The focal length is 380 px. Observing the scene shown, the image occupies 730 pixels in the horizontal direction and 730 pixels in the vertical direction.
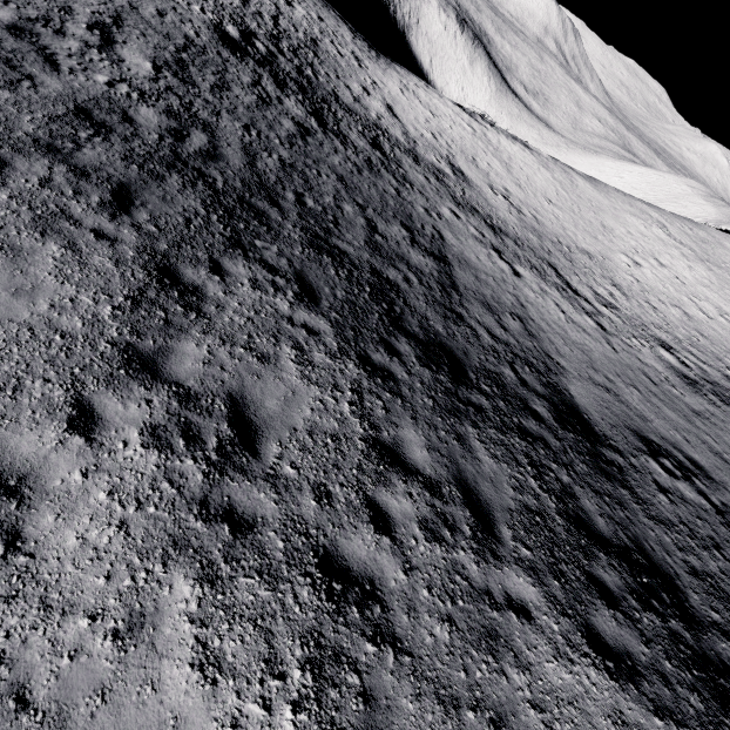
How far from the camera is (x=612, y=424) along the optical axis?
10990 millimetres

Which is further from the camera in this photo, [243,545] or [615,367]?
[615,367]

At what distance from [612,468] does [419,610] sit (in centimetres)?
702

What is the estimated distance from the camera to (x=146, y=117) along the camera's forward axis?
34.2 feet

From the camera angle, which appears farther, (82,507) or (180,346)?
(180,346)

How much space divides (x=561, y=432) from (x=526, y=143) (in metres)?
35.9

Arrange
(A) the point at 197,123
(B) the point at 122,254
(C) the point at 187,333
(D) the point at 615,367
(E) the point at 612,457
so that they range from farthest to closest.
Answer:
(D) the point at 615,367 → (A) the point at 197,123 → (E) the point at 612,457 → (B) the point at 122,254 → (C) the point at 187,333

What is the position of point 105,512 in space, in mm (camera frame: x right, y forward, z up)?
(-2862, 4123, -1622)

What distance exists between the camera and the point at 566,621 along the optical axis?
5.48 metres

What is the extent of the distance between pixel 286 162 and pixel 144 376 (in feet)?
34.7

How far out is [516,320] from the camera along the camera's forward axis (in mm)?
13866

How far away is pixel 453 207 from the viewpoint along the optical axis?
20251 millimetres

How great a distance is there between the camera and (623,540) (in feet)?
24.2

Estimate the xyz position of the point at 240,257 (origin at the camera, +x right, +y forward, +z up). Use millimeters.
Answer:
(-2805, 8461, 2412)

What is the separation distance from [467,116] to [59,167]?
3415 cm

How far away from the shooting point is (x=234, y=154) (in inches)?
458

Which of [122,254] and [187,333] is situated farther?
[122,254]

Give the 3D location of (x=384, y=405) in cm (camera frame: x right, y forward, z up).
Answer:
(37, 715, -77)

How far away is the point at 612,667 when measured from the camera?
5.22m

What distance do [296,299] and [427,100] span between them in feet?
99.9

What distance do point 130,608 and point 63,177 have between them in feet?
26.3

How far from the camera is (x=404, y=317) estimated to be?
10106 millimetres

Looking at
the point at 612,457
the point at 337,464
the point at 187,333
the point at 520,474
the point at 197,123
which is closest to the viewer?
the point at 337,464
